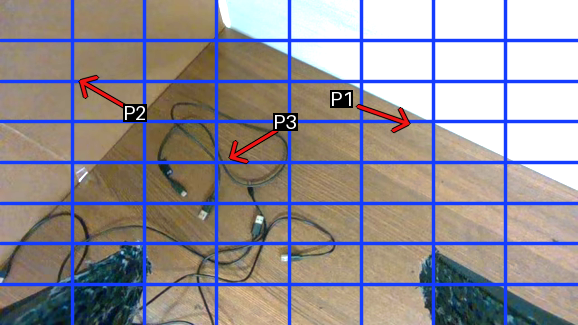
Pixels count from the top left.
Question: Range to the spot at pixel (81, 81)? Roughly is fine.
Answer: It's roughly 0.42m from the lens.

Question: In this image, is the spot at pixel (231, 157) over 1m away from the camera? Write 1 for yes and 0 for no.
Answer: 0

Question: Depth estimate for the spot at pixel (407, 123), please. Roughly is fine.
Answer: Roughly 0.56m from the viewpoint.

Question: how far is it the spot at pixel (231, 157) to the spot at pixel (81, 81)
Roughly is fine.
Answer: About 0.25m apart.

